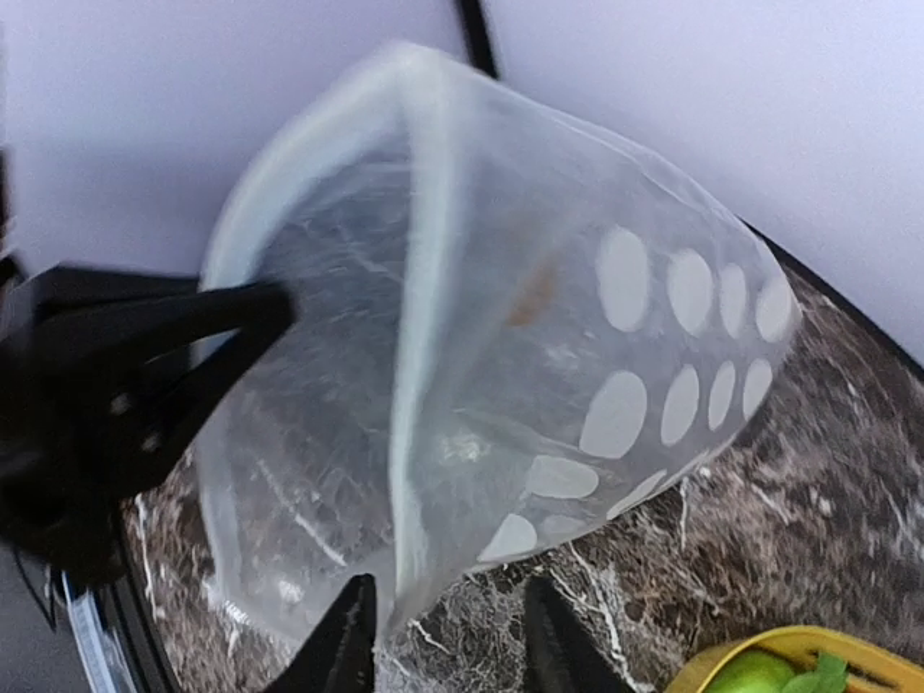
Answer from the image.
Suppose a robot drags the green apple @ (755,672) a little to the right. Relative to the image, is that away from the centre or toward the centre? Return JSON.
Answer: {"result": "away from the centre"}
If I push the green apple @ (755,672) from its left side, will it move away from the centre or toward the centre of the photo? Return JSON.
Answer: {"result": "away from the centre"}
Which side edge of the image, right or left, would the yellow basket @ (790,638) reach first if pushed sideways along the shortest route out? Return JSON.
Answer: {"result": "right"}
